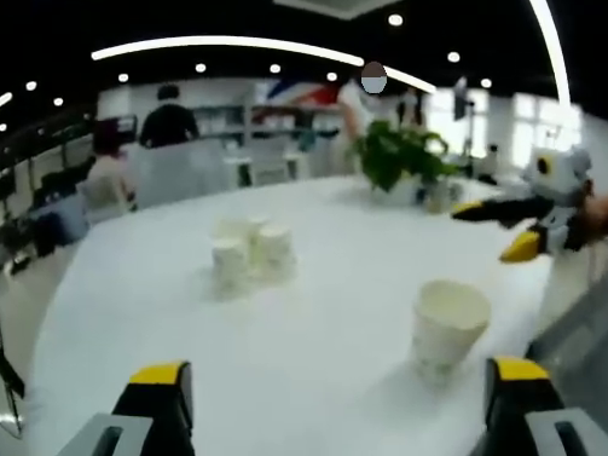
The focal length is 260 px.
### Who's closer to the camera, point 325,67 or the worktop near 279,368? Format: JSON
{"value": "worktop near 279,368"}

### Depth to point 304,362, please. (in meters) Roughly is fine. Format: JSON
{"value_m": 0.25}

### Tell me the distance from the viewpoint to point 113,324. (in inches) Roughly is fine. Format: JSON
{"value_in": 12}

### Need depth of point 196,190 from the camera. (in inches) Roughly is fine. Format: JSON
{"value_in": 44}

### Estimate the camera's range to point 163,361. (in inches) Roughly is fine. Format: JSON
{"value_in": 10}

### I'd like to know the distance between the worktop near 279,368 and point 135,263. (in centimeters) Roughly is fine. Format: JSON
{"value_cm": 44}

